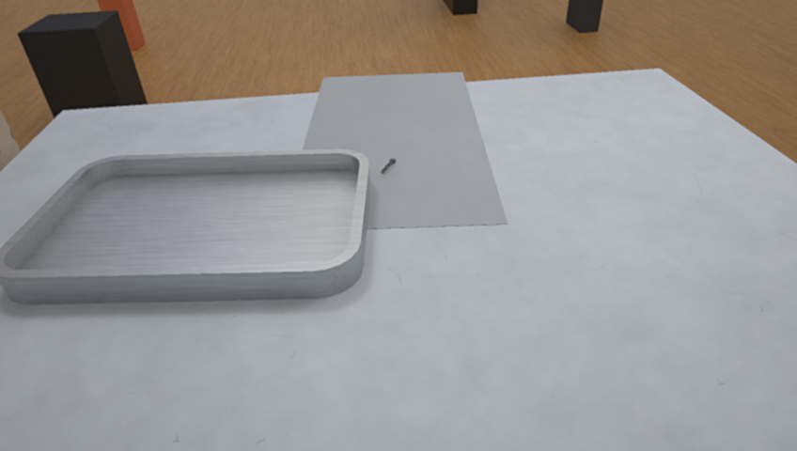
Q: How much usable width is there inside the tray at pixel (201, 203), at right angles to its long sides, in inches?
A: 6.8 inches.
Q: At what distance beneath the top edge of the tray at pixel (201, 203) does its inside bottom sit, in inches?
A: 0.7 inches.
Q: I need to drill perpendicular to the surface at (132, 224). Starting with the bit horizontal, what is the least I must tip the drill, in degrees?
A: 90 degrees.
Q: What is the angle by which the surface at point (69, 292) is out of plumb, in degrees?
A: 0 degrees.
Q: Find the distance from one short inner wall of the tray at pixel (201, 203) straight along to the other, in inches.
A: 10.7 inches.
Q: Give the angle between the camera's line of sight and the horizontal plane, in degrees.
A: 35 degrees.
